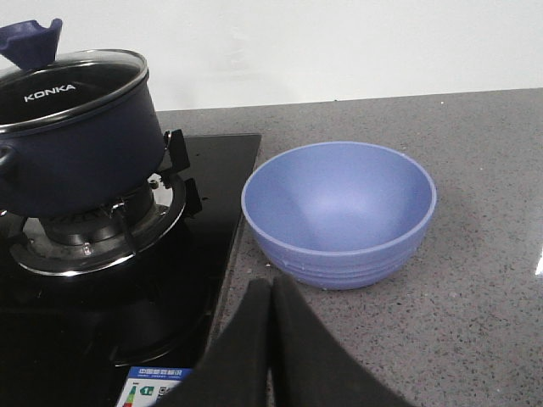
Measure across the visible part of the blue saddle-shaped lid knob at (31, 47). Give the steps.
Actual span ≈ 4.1 cm
Edge pixels: (29, 20), (33, 68)
Apparent span = √((33 − 29)² + (68 − 20)²) = 48 px
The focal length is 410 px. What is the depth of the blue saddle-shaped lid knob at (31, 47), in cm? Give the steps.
Distance = focal length × actual span ÷ apparent span = 410 × 4.1 ÷ 48 = 35.0 cm
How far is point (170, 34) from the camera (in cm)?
59.2
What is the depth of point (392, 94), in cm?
61.8
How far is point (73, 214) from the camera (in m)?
0.35
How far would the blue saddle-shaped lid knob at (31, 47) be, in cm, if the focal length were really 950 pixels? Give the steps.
Distance = focal length × actual span ÷ apparent span = 950 × 4.1 ÷ 48 = 81.1 cm
